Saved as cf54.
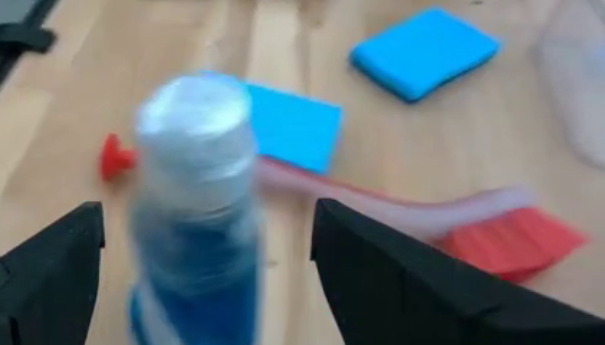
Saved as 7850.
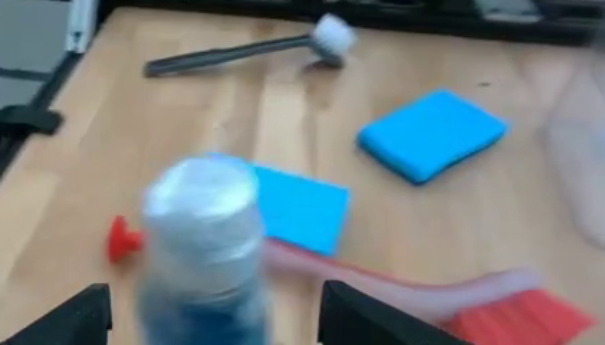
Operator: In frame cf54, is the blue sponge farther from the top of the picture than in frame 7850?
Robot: No
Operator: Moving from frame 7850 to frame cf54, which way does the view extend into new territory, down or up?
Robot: Down
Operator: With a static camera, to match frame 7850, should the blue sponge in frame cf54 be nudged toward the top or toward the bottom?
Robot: Toward the bottom
